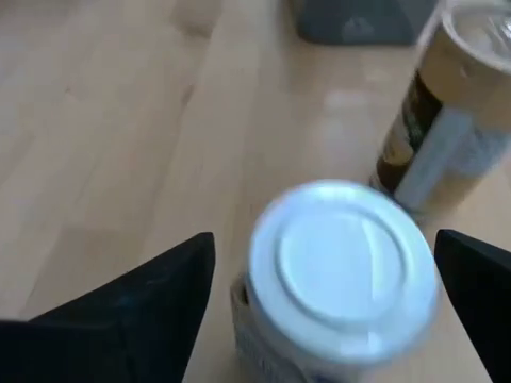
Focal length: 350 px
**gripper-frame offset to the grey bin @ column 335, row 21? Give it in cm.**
Right: 2.9 centimetres, then up: 8.9 centimetres, then forward: 24.9 centimetres.

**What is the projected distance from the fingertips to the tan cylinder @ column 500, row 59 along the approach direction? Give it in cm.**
5.3 centimetres.

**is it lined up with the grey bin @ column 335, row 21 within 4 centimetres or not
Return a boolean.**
False

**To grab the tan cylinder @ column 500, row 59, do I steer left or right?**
Right.

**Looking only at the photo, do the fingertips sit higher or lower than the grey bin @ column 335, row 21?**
Lower.

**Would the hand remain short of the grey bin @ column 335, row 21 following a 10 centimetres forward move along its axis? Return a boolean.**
True

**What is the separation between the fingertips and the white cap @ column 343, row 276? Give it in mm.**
29 millimetres.

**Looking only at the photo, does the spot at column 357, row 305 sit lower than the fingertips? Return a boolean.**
True.

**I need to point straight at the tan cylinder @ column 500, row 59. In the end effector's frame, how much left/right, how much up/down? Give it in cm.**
Right: 7.4 centimetres, then up: 5.7 centimetres.

